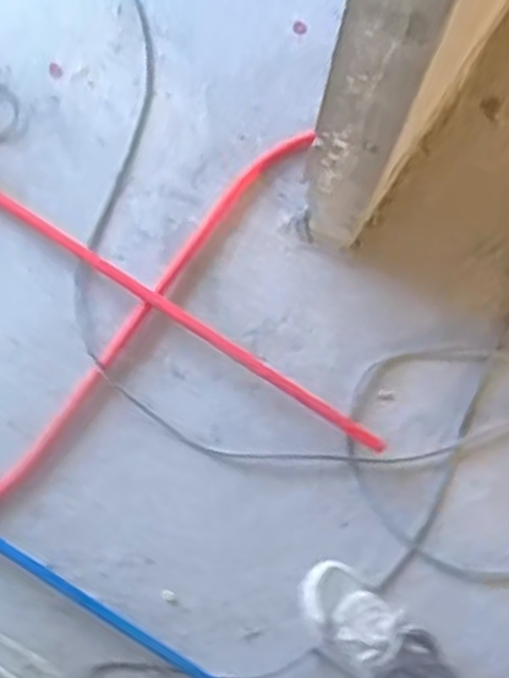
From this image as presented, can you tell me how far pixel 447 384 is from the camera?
4.823ft

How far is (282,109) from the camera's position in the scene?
1592mm

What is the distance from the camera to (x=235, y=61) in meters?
1.646

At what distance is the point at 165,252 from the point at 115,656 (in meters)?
0.651

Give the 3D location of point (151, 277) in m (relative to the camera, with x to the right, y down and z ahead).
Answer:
(-0.169, -0.100, 1.450)

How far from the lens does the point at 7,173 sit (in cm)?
151.5

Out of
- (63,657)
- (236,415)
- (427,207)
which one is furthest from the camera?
(427,207)

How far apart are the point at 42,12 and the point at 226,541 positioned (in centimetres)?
100.1

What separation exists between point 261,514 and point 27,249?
0.592m

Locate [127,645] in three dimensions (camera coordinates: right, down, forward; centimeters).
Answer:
(-19.0, 46.2, 128.3)

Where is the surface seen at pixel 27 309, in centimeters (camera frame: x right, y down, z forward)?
(-38.0, -5.0, 146.8)

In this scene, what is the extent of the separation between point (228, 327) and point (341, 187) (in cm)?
28.0

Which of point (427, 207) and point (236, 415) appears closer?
point (236, 415)

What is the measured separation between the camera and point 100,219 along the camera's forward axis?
1.538m

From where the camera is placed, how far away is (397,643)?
3.928ft

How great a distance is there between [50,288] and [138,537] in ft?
1.464

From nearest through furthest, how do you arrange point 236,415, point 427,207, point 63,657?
point 63,657 < point 236,415 < point 427,207

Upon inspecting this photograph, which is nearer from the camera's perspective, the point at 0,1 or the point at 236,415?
the point at 236,415

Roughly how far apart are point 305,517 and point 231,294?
0.381 metres

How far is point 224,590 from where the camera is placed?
1328mm

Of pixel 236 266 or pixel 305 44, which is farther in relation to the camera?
pixel 305 44

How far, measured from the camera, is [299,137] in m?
1.546

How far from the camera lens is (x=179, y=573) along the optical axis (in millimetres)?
1329
